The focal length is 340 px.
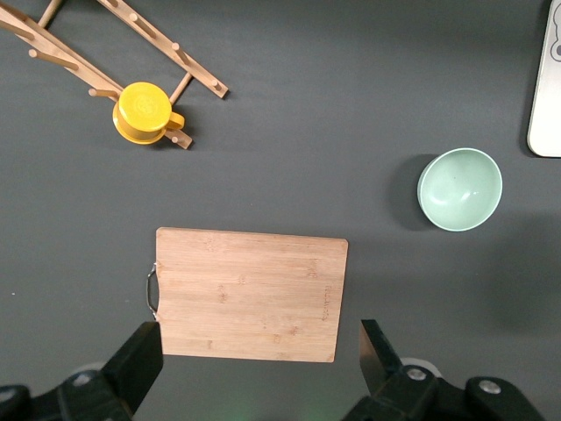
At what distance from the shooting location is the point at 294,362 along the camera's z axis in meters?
0.644

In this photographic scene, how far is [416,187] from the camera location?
59.1 centimetres

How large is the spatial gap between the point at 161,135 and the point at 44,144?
0.696 feet

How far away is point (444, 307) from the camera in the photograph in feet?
2.083

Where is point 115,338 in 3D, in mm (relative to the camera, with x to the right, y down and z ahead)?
(-311, 231, 625)

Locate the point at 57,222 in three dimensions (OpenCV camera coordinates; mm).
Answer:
(-389, 14, 580)

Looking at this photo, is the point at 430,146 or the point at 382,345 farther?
the point at 430,146

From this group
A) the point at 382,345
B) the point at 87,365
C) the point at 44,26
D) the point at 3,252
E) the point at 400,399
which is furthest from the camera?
the point at 87,365

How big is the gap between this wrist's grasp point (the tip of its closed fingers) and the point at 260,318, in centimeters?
46.9

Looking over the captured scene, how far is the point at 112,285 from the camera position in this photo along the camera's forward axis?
0.605 metres

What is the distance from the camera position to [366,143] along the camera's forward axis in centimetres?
57.4

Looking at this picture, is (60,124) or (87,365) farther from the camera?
(87,365)

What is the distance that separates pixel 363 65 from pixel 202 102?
268 millimetres

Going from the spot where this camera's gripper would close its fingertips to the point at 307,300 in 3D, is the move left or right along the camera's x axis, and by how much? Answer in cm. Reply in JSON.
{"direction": "right", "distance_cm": 5.3}

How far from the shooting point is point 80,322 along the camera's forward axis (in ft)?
2.021

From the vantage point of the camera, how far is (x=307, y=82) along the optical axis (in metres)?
0.552

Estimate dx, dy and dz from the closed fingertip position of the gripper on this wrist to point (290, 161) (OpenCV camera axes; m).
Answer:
(0.023, -0.151, 0.411)

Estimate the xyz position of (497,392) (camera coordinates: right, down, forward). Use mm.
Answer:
(59, 49, 93)

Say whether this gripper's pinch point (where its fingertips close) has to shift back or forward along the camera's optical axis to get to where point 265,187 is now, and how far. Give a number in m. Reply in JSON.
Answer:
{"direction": "forward", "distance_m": 0.417}

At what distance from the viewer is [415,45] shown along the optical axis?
546mm

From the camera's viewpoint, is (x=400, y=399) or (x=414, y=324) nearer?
(x=400, y=399)

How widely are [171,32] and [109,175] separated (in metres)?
0.253

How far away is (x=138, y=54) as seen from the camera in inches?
21.02

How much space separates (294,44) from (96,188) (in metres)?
0.405

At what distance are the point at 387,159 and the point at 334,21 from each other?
0.777 ft

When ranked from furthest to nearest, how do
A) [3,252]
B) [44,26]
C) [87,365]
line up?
[87,365]
[3,252]
[44,26]

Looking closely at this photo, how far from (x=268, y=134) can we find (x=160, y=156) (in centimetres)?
18.4
